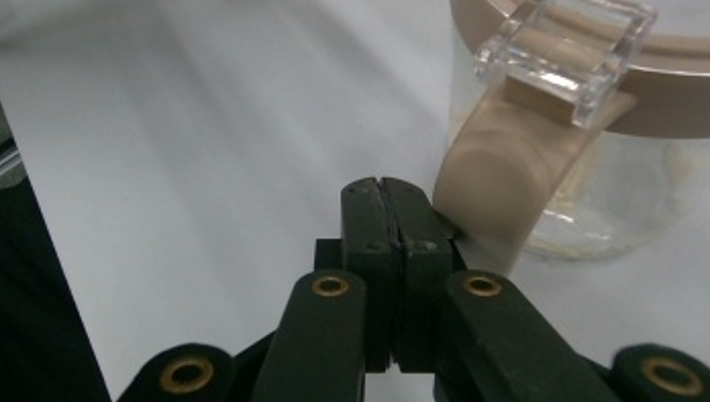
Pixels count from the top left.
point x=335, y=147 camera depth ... 182 millimeters.
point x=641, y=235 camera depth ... 146 millimeters.
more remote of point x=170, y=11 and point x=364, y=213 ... Point x=170, y=11.
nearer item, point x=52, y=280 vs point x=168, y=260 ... Point x=168, y=260.
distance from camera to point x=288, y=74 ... 203 millimeters.
